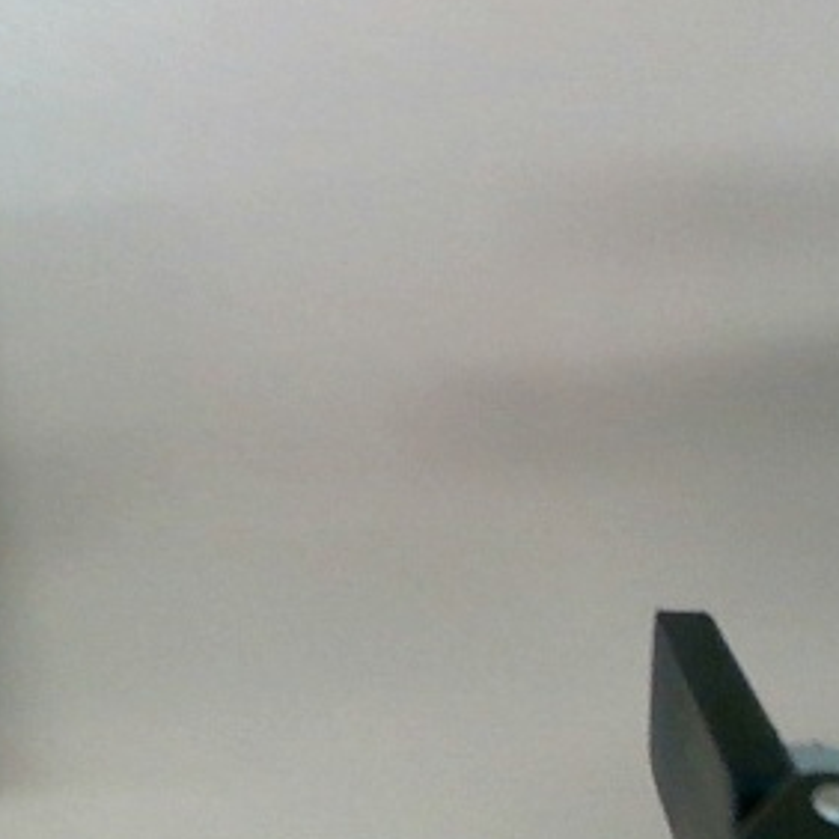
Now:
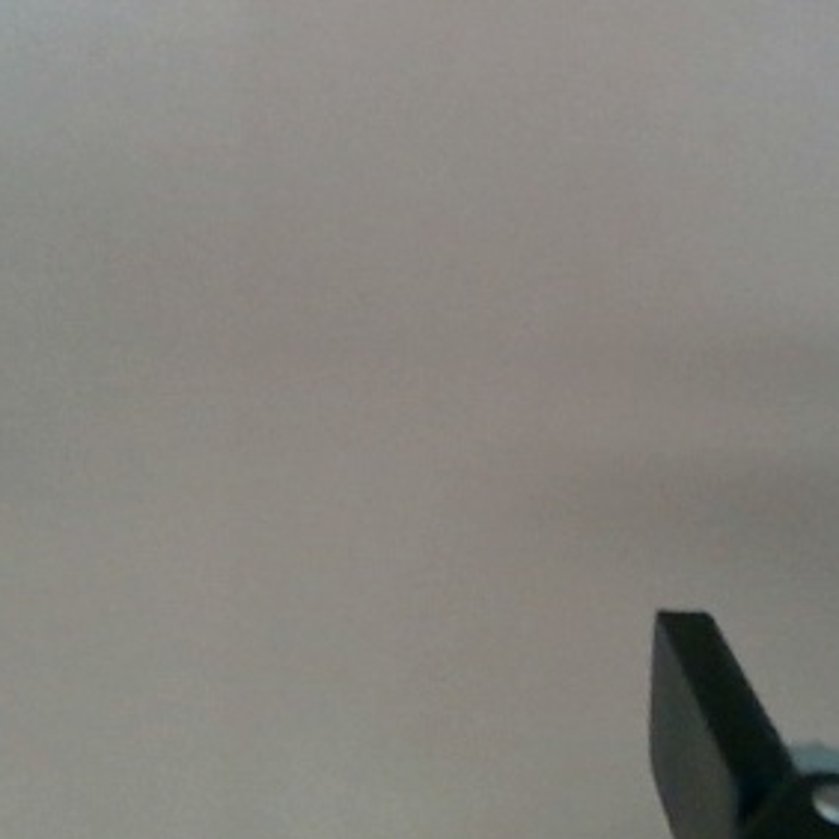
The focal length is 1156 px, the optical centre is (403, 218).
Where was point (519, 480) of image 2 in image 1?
out of view
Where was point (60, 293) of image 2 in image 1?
[647, 459]
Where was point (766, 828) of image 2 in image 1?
on the gripper
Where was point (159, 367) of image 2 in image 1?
[778, 534]
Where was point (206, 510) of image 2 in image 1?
out of view
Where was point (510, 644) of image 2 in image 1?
out of view
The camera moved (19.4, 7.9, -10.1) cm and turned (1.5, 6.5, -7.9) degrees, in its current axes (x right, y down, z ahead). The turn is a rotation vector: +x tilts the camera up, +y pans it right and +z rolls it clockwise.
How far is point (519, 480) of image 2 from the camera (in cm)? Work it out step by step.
Match in image 1: out of view, so can't triangulate
Estimated depth ≈ 56.3 cm
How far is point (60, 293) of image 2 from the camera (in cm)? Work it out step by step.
Match in image 1: (647, 459)
Lens distortion: small
With the camera's turn undone = (647, 459) rotated by (-1.5, -6.5, 7.9) degrees = (477, 509)
Parallax in x = 477 − 60 = 417 px
Pixels from centre = 477 − 403 = 74 px
Depth = (focal length × move right − pixels from centre × move ahead) ÷ parallax = (1156 × 19.4 − 74 × (-10.1)) ÷ 417 = (22426.4 − (-747.4)) ÷ 417 = 23173.8 ÷ 417 = 55.6 cm
